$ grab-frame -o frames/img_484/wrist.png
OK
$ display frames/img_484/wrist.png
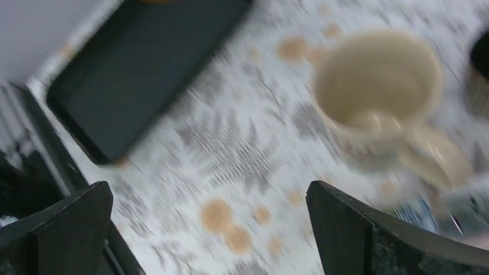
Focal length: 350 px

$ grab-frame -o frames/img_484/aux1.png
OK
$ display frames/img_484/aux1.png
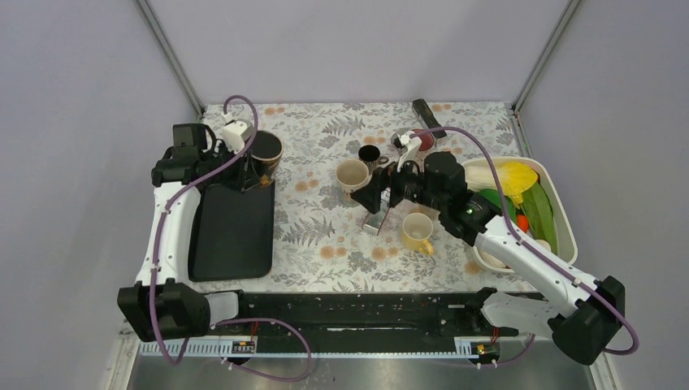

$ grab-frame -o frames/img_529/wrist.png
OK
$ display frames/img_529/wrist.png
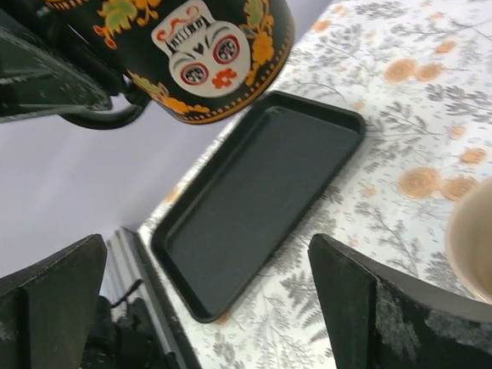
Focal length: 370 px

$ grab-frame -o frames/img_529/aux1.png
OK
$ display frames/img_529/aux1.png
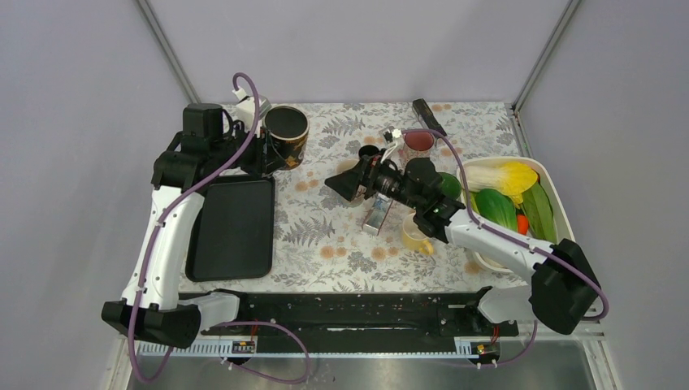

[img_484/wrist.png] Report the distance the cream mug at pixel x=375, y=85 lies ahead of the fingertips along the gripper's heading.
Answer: 171 mm
